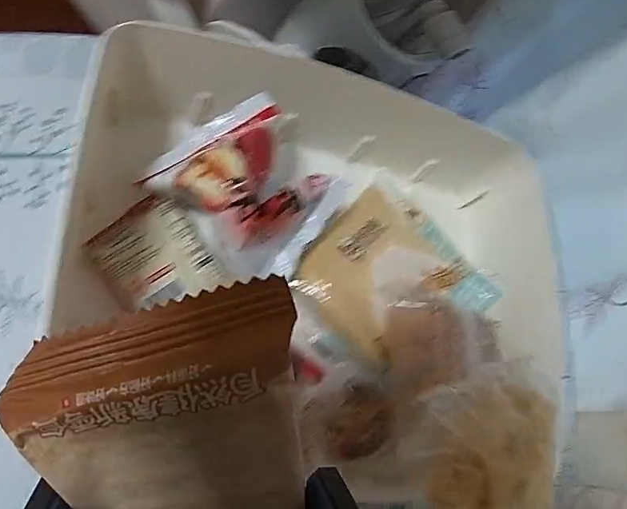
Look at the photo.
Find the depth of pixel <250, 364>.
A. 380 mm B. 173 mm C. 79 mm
C. 79 mm
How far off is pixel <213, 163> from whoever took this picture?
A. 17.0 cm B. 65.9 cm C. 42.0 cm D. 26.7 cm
D. 26.7 cm
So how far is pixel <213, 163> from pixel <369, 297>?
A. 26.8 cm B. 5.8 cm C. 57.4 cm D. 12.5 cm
D. 12.5 cm
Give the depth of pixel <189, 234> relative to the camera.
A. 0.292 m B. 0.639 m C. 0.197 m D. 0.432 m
A. 0.292 m
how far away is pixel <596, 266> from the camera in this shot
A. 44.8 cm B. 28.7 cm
A. 44.8 cm
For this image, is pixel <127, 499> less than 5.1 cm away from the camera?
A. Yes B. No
B. No
